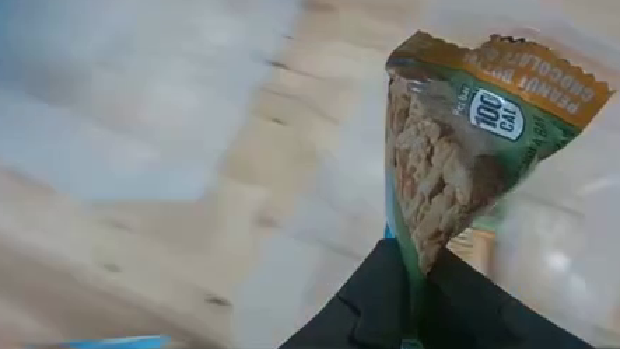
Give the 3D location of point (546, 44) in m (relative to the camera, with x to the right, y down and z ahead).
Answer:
(0.148, -0.082, 0.270)

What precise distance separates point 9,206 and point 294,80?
0.217 meters

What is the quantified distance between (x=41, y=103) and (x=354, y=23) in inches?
9.12

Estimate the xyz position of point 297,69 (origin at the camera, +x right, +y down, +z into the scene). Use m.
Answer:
(-0.008, -0.070, 0.306)

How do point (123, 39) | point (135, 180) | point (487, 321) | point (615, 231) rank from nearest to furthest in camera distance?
point (487, 321) < point (615, 231) < point (135, 180) < point (123, 39)

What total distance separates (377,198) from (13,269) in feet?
0.818

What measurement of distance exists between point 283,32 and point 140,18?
0.109m

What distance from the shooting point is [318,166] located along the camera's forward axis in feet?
0.952

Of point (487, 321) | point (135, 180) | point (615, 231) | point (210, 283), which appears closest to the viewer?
point (487, 321)

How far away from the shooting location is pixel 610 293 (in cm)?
23.4

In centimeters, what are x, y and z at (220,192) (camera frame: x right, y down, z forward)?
(-5.7, 1.2, 30.2)

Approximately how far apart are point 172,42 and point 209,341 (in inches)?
8.00

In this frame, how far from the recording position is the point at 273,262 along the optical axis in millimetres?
285

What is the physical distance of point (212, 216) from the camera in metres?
0.301

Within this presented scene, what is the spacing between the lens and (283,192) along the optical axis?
0.959ft

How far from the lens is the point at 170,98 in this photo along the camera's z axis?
324mm

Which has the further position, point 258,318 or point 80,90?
point 80,90

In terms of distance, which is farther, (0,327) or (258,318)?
(0,327)

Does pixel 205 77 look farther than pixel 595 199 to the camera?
Yes

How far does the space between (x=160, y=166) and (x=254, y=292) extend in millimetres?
106

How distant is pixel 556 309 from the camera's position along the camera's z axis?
24.0 centimetres

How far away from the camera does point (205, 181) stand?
0.306 m

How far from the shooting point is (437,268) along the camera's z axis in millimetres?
86
